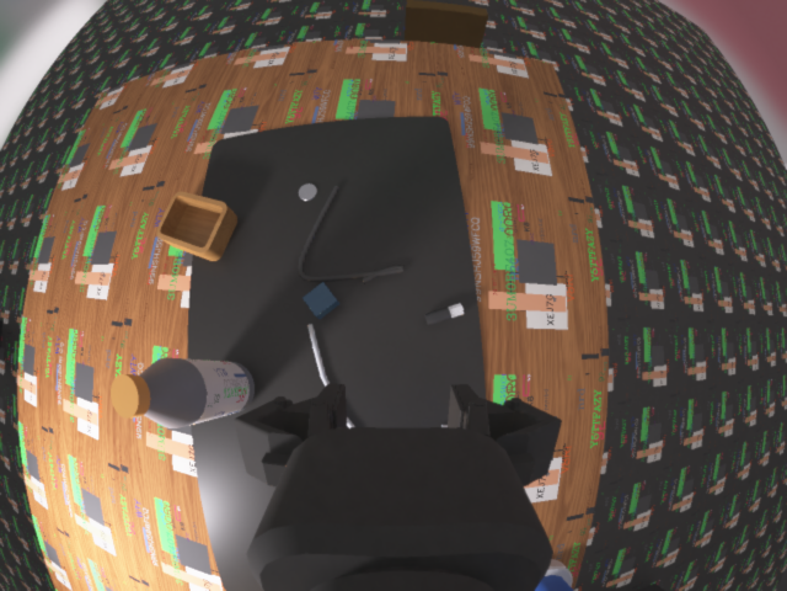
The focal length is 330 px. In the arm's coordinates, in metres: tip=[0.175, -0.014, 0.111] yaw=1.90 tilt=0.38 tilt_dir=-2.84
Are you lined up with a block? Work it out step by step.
Block: at (321, 301)
Spot straight below the gripper: (392, 382)
Gap right in the picture ≈ -0.074 m
Gap up in the picture ≈ 0.082 m
Picture right, in the arm's axes = (cos(yaw), sin(yaw)) = (cos(1.90), sin(1.90)) = (-0.323, 0.946)
Picture up, in the arm's axes = (-sin(yaw), cos(yaw)) = (-0.946, -0.323)
Move = gap right × picture right + gap up × picture up = -0.074 × (-0.323, 0.946) + 0.082 × (-0.946, -0.323) = (-0.054, -0.096) m
Target = tip + move = (0.175, -0.014) + (-0.054, -0.096) = (0.121, -0.110) m
Distance to move = √((-0.054)² + (-0.096)²) = 0.110 m
Lined up (within 0.02 m)? 0.110 ≥ 0.02, so no
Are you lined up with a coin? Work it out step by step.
Coin: at (308, 192)
Spot straight below the gripper: (392, 382)
Gap right in the picture ≈ -0.107 m
Gap up in the picture ≈ 0.220 m
Picture right, in the arm's axes = (cos(yaw), sin(yaw)) = (cos(1.90), sin(1.90)) = (-0.323, 0.946)
Picture up, in the arm's axes = (-sin(yaw), cos(yaw)) = (-0.946, -0.323)
Move = gap right × picture right + gap up × picture up = -0.107 × (-0.323, 0.946) + 0.220 × (-0.946, -0.323) = (-0.174, -0.172) m
Target = tip + move = (0.175, -0.014) + (-0.174, -0.172) = (0.001, -0.186) m
Distance to move = √((-0.174)² + (-0.172)²) = 0.245 m
Lined up (within 0.02 m)? 0.245 ≥ 0.02, so no
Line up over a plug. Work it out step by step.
Plug: at (444, 314)
Spot straight below the gripper: (392, 382)
Gap right in the picture ≈ 0.053 m
Gap up in the picture ≈ 0.072 m
Picture right, in the arm's axes = (cos(yaw), sin(yaw)) = (cos(1.90), sin(1.90)) = (-0.323, 0.946)
Picture up, in the arm's axes = (-sin(yaw), cos(yaw)) = (-0.946, -0.323)
Move = gap right × picture right + gap up × picture up = 0.053 × (-0.323, 0.946) + 0.072 × (-0.946, -0.323) = (-0.085, 0.027) m
Target = tip + move = (0.175, -0.014) + (-0.085, 0.027) = (0.090, 0.013) m
Distance to move = √((-0.085)² + 0.027²) = 0.089 m
Lined up already (within 0.02 m)? 0.089 ≥ 0.02, so no
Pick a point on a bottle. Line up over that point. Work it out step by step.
Bottle: at (183, 392)
Spot straight below the gripper: (392, 382)
Gap right in the picture ≈ -0.158 m
Gap up in the picture ≈ -0.011 m
Picture right, in the arm's axes = (cos(yaw), sin(yaw)) = (cos(1.90), sin(1.90)) = (-0.323, 0.946)
Picture up, in the arm's axes = (-sin(yaw), cos(yaw)) = (-0.946, -0.323)
Move = gap right × picture right + gap up × picture up = -0.158 × (-0.323, 0.946) + (-0.011) × (-0.946, -0.323) = (0.061, -0.146) m
Target = tip + move = (0.175, -0.014) + (0.061, -0.146) = (0.236, -0.160) m
Distance to move = √(0.061² + (-0.146)²) = 0.158 m
Lined up already (within 0.02 m)? 0.158 ≥ 0.02, so no
